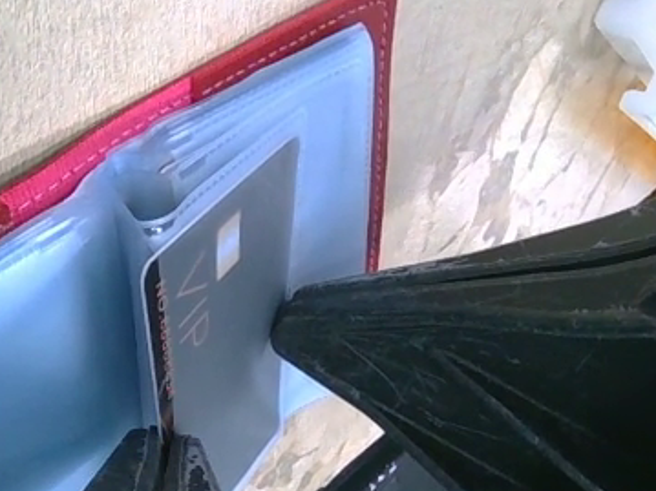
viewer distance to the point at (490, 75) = 249mm
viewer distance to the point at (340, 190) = 181mm
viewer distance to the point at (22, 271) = 118mm
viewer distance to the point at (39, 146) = 120mm
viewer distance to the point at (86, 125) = 127mm
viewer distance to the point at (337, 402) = 254mm
